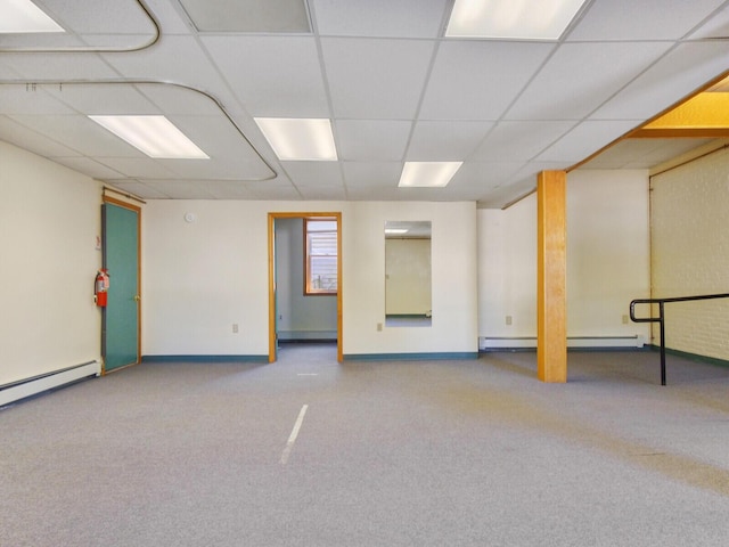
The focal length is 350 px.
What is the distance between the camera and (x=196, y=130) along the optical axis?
119 inches

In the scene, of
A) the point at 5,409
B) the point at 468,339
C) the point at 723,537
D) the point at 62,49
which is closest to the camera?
the point at 723,537

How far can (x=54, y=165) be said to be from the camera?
12.6ft

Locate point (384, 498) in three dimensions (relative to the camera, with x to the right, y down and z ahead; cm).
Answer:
(11, 121, 188)

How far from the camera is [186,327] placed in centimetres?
534

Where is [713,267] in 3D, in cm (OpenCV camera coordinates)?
(483, -9, 482)

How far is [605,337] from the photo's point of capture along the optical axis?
231 inches

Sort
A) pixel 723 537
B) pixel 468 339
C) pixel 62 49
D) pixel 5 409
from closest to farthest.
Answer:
pixel 723 537 → pixel 62 49 → pixel 5 409 → pixel 468 339

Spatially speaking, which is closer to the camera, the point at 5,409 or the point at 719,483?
the point at 719,483

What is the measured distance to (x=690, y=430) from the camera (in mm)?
2695

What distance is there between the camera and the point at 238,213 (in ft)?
17.8

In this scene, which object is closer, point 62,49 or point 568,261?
point 62,49

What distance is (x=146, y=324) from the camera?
5.31 metres

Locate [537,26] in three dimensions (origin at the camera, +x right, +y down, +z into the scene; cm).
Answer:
(91, -130, 183)

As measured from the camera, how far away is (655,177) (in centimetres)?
573

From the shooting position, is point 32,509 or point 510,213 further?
point 510,213

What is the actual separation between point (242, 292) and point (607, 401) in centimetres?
480

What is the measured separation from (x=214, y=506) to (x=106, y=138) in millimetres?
3220

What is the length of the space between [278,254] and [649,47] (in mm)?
6306

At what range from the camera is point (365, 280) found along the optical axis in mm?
5441

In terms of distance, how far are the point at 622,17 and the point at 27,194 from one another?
5047 millimetres

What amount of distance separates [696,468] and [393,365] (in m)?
3.32

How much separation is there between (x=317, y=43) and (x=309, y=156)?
1718 mm
